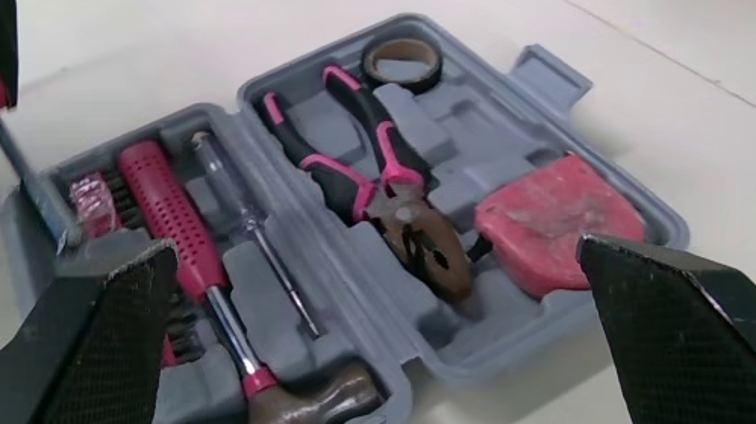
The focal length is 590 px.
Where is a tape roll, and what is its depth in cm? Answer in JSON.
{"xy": [405, 61], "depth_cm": 33.1}
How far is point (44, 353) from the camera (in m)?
0.063
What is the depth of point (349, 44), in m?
0.332
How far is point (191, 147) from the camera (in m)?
0.305
